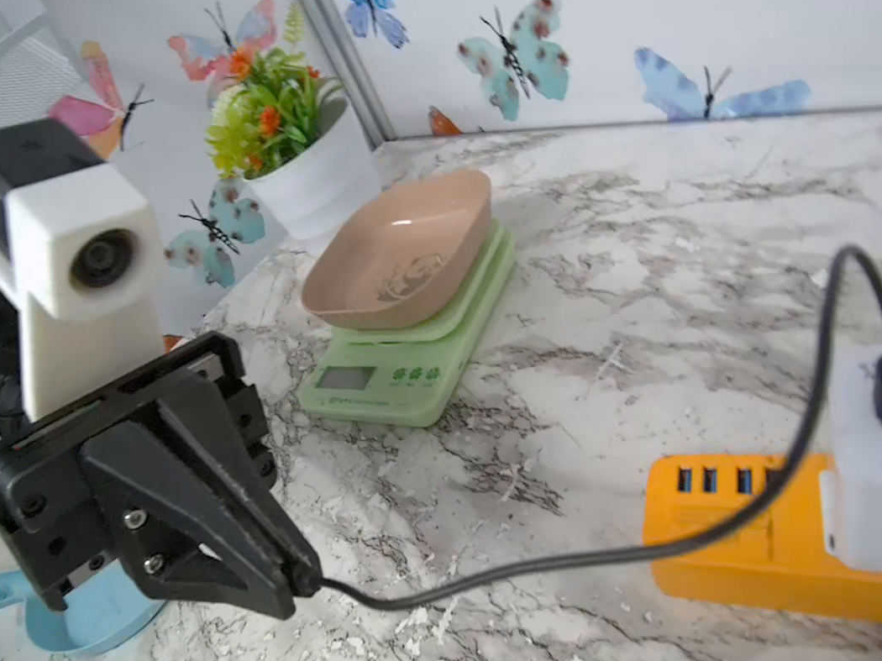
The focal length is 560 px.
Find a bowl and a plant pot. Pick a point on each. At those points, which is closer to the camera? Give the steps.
Bowl: at (393, 265), depth ≈ 45.9 cm
Plant pot: at (326, 185), depth ≈ 53.2 cm
Depths: 45.9 < 53.2
Closer: bowl
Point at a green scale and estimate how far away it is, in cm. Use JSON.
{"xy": [387, 377], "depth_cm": 40.2}
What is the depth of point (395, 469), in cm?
37.1
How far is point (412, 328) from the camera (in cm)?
39.7
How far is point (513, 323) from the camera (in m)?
0.404
